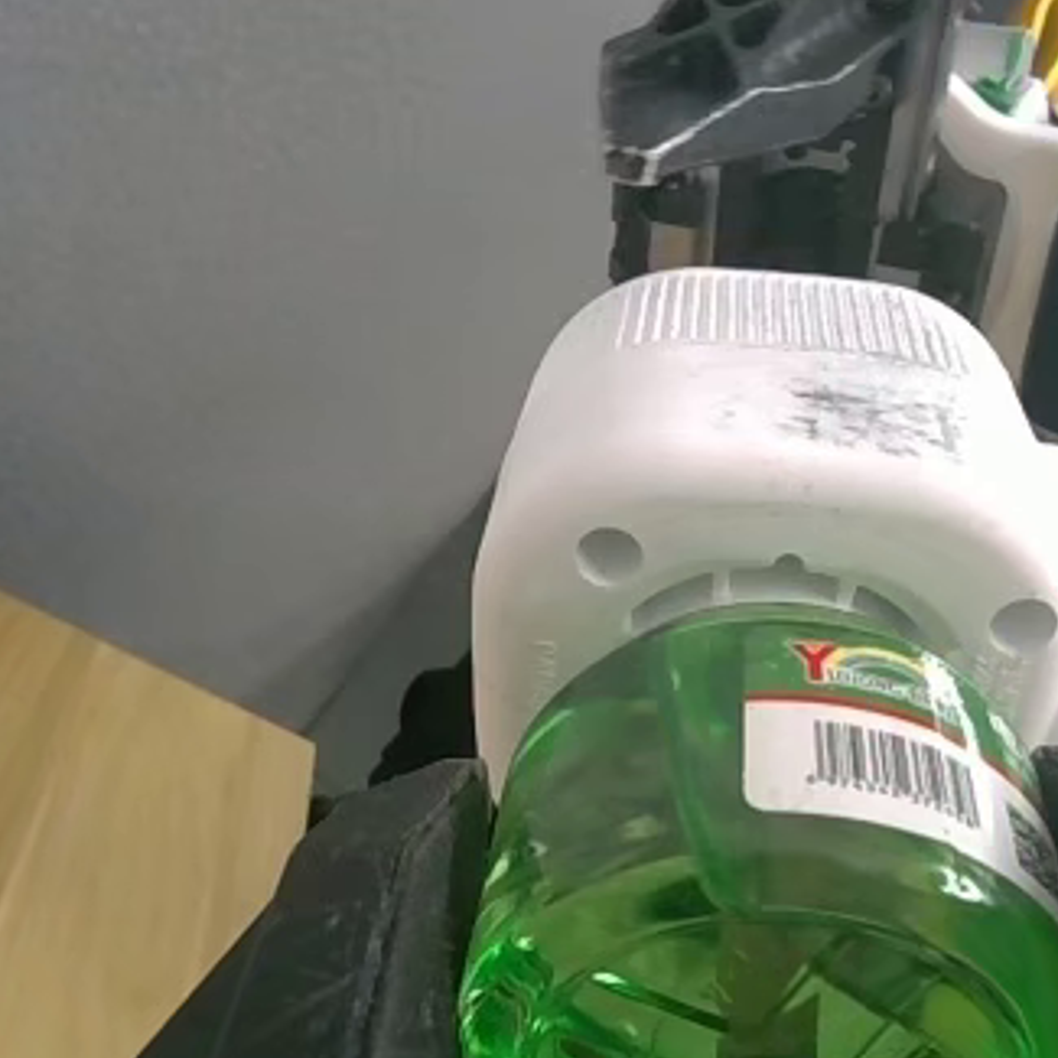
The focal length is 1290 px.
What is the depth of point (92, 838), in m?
0.46
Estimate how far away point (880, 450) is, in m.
0.10
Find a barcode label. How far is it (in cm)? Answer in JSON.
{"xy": [848, 763], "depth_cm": 8.1}
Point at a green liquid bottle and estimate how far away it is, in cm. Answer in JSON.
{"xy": [776, 997], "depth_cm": 8.2}
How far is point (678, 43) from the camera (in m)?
0.14
